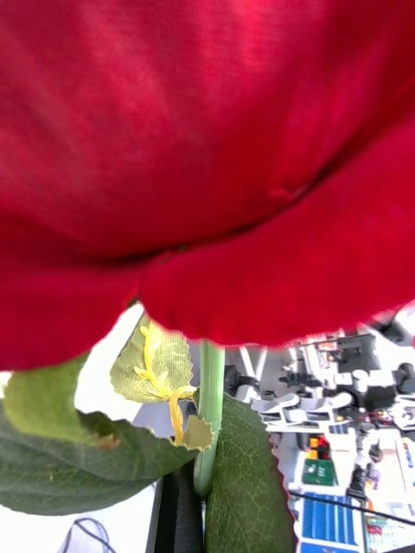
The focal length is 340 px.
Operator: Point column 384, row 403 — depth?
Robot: About 1.97 metres
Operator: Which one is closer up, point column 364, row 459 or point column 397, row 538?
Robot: Point column 364, row 459
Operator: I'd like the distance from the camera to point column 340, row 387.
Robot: About 2.26 metres
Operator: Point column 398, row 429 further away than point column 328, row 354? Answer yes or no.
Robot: No
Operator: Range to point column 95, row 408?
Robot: About 0.50 metres
